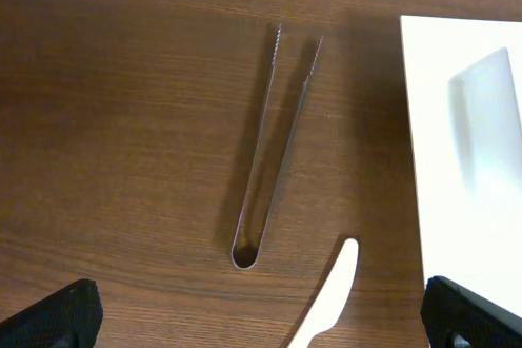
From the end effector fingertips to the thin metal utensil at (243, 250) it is 19.4cm.
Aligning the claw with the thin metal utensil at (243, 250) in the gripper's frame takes 1.7cm to the left and 11.0cm down.
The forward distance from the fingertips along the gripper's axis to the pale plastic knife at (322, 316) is 12.5cm.
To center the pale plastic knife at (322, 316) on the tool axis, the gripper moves 4.7cm to the right and 14.9cm down.
